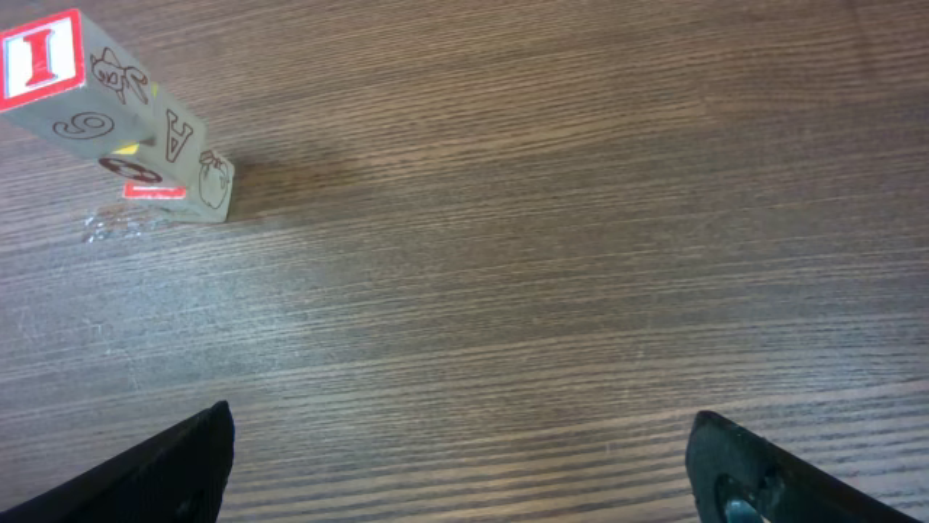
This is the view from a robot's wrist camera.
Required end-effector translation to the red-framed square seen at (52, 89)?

4.8 inches to the left, 2.3 inches up and 3.0 inches forward from the fingertips.

